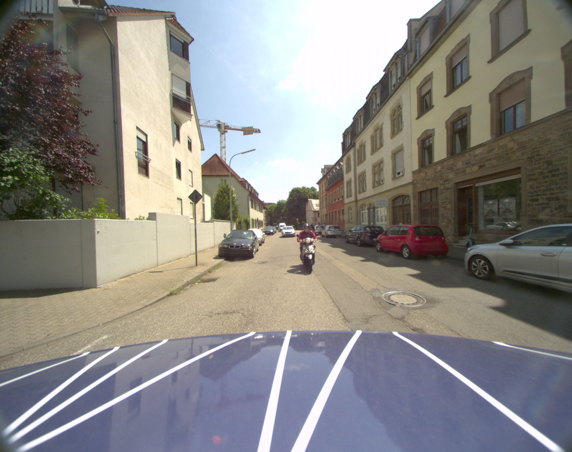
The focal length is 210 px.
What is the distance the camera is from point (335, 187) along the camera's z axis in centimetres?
3466

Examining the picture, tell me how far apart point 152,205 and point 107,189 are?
2.46m

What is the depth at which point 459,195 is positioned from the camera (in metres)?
10.6

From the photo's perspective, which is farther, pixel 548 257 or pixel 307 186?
pixel 307 186

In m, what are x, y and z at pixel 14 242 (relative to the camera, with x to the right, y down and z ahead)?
(-6.29, 0.40, 4.89)

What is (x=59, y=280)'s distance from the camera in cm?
501

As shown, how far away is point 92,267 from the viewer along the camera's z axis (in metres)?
5.10

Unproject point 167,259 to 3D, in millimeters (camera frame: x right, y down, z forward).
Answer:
(-4838, 1376, 8479)

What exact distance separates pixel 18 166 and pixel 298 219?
59.6 meters

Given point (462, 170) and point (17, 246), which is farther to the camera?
point (462, 170)

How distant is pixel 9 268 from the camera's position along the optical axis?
4877 millimetres

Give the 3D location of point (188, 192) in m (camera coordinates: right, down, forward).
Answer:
(-7.71, -2.61, 16.47)

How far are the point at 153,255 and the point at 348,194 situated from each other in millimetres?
24797

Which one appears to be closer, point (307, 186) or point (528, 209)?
point (528, 209)

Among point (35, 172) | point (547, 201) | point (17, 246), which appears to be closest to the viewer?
point (17, 246)

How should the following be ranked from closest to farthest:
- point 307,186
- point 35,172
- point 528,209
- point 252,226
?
point 35,172, point 528,209, point 252,226, point 307,186

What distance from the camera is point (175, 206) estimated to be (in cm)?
1383

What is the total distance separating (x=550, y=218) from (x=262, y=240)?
1492 cm

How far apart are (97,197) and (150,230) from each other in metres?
3.18

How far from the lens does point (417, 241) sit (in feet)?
27.0

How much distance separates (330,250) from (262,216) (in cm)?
3789

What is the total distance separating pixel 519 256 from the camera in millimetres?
4339

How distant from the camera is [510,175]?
8.12 metres
